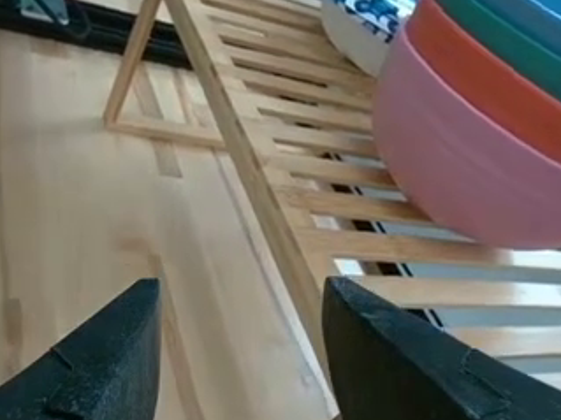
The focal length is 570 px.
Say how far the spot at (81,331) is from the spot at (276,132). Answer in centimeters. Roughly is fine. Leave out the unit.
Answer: 25
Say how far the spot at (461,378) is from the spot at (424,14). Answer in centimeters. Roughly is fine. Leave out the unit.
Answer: 24
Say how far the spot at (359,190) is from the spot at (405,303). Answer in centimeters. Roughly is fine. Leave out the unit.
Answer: 8
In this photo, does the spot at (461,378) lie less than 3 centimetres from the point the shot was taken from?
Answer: no
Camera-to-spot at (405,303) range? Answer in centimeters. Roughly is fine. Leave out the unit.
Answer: 26
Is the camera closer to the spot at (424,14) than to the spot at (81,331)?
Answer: no
